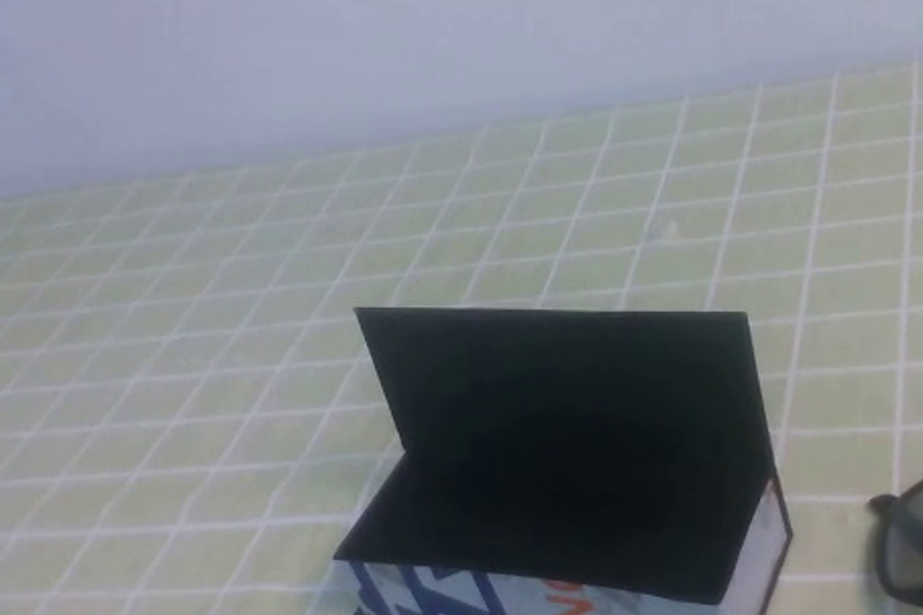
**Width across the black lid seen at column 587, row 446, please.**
3.9 inches

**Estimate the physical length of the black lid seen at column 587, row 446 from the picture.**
6.0 inches

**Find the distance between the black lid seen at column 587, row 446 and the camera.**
18.4 inches

